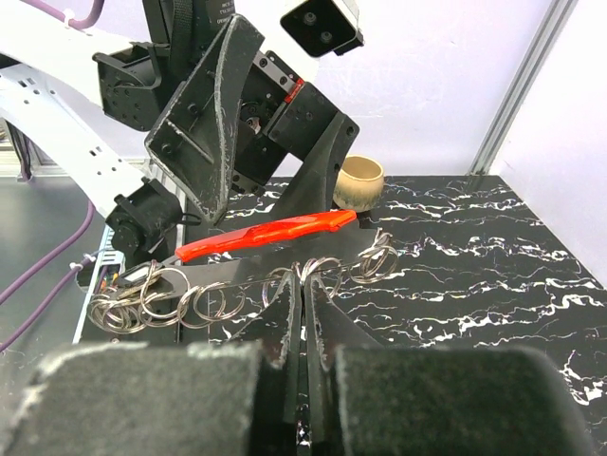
the point at (362, 84) range from camera (inches) = 29.8
the point at (188, 231) depth value (inches) = 25.5
range to the point at (67, 90) (inches) = 26.1
camera-to-point at (365, 294) distance (inches) = 23.4
